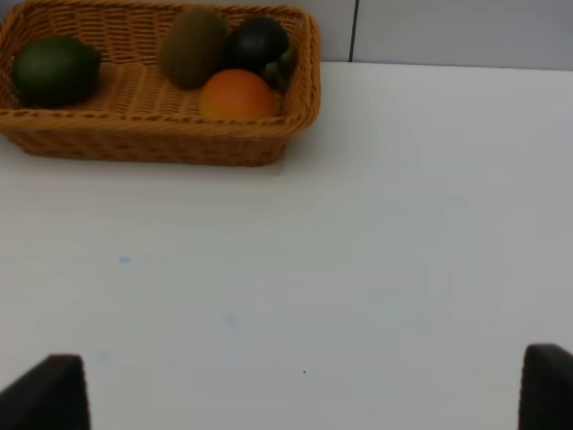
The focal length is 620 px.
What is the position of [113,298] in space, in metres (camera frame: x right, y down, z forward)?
(-0.138, 0.067, 0.497)

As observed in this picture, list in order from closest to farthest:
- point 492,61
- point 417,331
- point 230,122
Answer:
point 417,331 < point 230,122 < point 492,61

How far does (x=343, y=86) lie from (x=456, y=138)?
143 millimetres

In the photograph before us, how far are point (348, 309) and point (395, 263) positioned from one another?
64 millimetres

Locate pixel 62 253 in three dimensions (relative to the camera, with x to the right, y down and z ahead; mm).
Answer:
(-189, 32, 529)

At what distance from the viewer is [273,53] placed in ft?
2.156

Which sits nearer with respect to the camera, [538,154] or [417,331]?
[417,331]

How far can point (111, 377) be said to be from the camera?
44.9 cm

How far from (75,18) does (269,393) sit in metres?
0.491

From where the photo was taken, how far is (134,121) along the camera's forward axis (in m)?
0.550

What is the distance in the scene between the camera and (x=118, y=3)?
0.697 metres

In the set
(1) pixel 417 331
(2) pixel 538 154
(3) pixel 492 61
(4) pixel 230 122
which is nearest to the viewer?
(1) pixel 417 331

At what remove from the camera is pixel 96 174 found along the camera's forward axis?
59.8 centimetres

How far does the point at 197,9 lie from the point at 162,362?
1.266 feet

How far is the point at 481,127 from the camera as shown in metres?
0.658

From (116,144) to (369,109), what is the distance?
0.270m

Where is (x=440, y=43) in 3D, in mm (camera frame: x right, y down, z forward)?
(177, -197, 725)

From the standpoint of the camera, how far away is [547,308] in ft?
1.637

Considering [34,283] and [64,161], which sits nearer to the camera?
[34,283]

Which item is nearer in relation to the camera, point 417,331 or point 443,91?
point 417,331

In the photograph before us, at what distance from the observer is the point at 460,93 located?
699 millimetres

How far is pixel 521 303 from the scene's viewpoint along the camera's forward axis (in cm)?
50.2

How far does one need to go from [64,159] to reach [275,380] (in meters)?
0.316
